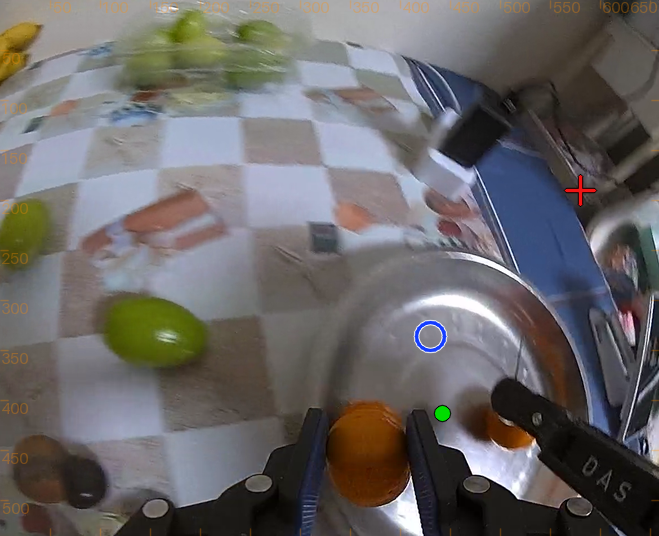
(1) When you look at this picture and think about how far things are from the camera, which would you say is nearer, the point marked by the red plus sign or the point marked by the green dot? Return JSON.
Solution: {"result": "point marked by the green dot"}
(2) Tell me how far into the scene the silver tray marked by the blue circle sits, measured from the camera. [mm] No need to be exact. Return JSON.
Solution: {"result_mm": 230}
